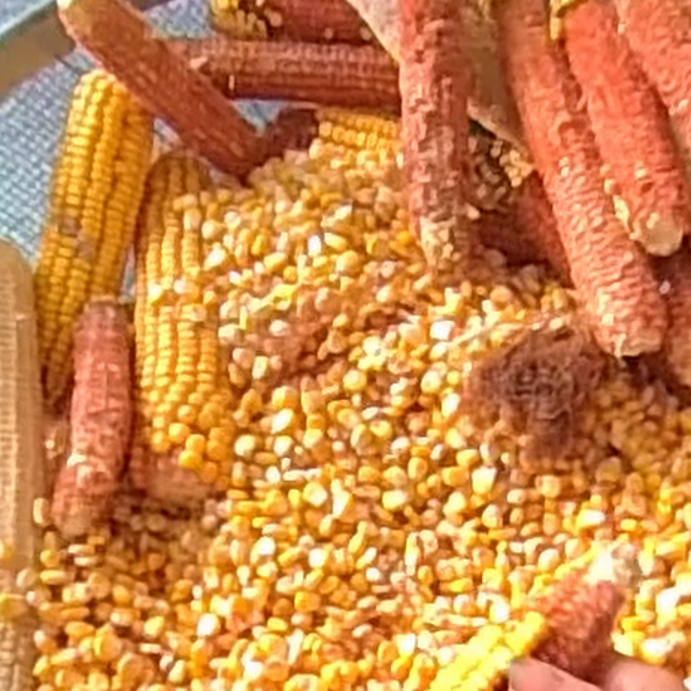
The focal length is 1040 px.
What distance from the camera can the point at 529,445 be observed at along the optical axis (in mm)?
460

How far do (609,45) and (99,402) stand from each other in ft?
0.910

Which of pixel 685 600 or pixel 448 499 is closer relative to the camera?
pixel 685 600

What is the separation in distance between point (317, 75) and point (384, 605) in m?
0.278

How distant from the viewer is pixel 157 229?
1.752 ft

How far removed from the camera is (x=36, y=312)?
0.519 metres

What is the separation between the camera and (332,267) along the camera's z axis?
512 millimetres

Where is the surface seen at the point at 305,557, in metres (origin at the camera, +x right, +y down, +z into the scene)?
(-0.017, 0.092, 0.445)

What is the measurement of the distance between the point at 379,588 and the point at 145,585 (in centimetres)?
10.6

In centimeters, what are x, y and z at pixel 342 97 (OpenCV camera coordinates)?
(-0.1, -12.3, 57.0)

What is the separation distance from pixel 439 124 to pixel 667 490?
197 millimetres

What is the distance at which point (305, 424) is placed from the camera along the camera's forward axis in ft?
1.569

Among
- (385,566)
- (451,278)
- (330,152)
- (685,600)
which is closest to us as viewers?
(685,600)

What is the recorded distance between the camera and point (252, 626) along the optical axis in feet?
1.429

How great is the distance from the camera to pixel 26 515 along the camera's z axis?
0.451 metres

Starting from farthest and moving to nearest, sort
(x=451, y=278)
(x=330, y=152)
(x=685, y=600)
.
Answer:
(x=330, y=152)
(x=451, y=278)
(x=685, y=600)

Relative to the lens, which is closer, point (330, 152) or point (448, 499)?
point (448, 499)

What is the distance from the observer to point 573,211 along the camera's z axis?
475mm

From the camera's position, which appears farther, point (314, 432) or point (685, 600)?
point (314, 432)

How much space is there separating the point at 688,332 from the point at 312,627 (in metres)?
0.205

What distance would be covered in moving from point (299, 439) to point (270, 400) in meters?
0.027

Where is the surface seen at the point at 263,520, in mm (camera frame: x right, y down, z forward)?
(-36, 78, 458)

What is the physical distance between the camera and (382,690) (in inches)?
16.22
